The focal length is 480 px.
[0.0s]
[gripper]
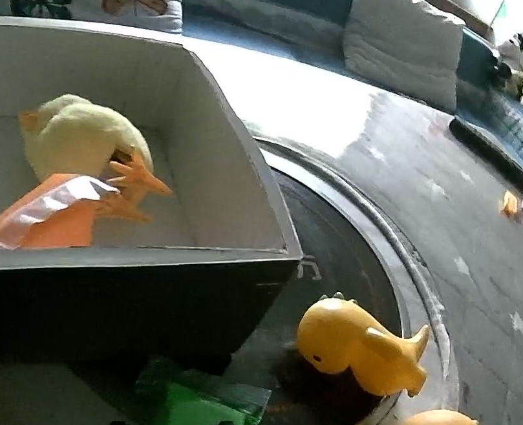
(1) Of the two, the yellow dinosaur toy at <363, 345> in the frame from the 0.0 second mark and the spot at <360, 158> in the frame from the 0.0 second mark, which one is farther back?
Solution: Of the yellow dinosaur toy at <363, 345> in the frame from the 0.0 second mark and the spot at <360, 158> in the frame from the 0.0 second mark, the one farther from the camera is the spot at <360, 158> in the frame from the 0.0 second mark.
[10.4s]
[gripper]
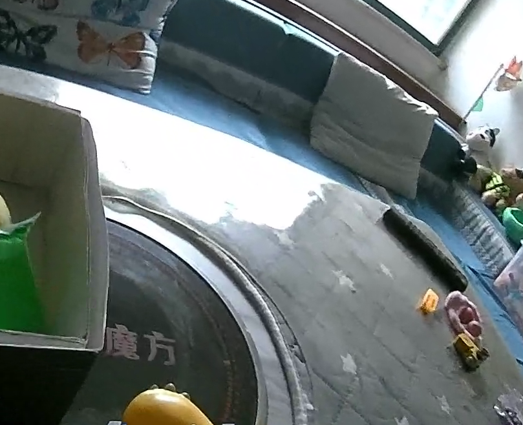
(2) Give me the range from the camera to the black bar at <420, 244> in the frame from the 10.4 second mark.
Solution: The distance between the camera and the black bar at <420, 244> in the frame from the 10.4 second mark comes out to 67.5 centimeters.
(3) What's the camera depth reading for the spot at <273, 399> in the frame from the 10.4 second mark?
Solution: The spot at <273, 399> in the frame from the 10.4 second mark lies at roughly 29.5 centimeters from the camera.
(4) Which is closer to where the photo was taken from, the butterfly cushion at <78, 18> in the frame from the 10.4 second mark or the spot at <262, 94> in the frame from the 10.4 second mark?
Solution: Out of the butterfly cushion at <78, 18> in the frame from the 10.4 second mark and the spot at <262, 94> in the frame from the 10.4 second mark, closest to the camera is the butterfly cushion at <78, 18> in the frame from the 10.4 second mark.
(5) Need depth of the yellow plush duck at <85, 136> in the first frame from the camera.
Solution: Looking through the camera, the yellow plush duck at <85, 136> in the first frame is about 21.5 centimeters away.
